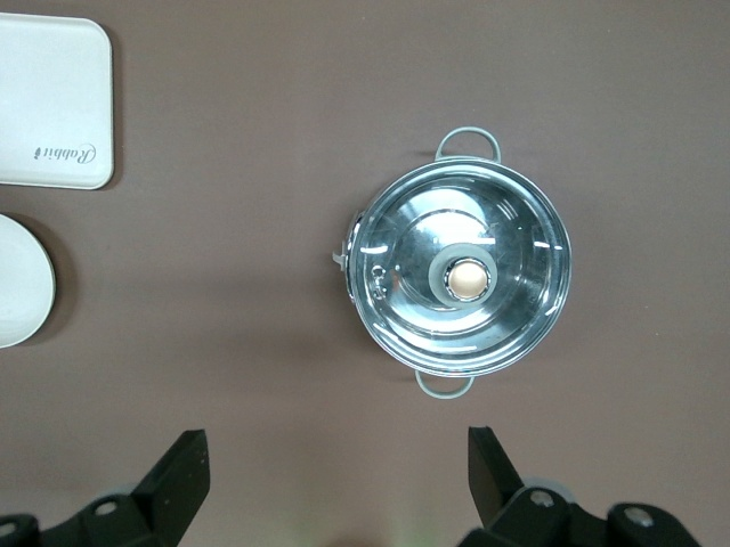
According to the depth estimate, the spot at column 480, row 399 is 25 inches from the camera.
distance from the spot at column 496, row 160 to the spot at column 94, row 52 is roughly 22 inches
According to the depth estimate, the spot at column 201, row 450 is 6 inches from the camera.
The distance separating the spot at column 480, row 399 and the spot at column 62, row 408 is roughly 25 inches.
